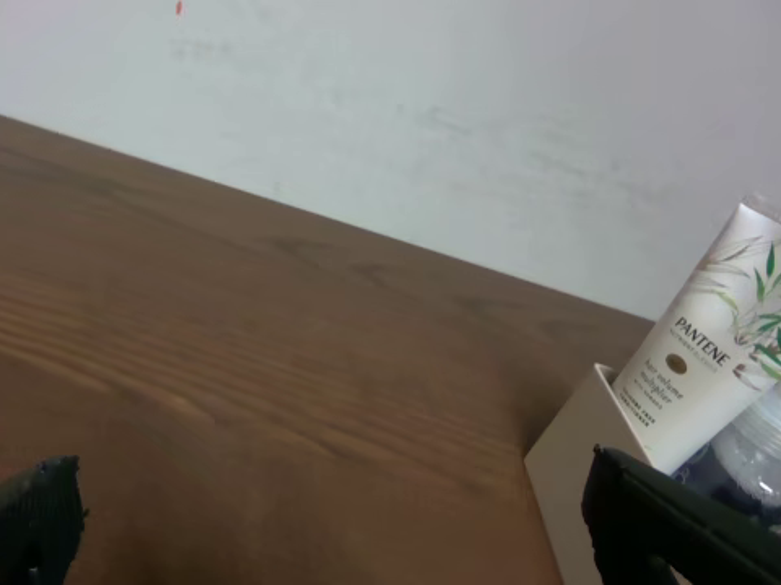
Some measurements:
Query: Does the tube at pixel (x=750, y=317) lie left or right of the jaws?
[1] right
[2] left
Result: [1] right
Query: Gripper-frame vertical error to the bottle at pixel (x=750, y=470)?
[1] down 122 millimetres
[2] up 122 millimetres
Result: [1] down 122 millimetres
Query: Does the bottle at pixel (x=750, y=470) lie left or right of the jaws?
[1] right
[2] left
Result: [1] right
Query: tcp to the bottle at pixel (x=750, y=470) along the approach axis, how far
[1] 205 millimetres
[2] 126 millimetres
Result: [2] 126 millimetres
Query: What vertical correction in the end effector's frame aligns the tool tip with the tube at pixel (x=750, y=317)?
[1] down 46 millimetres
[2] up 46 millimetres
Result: [1] down 46 millimetres
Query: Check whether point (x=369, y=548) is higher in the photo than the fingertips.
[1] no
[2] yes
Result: [1] no
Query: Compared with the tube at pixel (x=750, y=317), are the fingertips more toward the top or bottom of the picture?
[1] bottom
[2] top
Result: [1] bottom
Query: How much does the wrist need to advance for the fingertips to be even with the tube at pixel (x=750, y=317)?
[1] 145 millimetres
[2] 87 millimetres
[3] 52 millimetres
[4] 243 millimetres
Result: [1] 145 millimetres
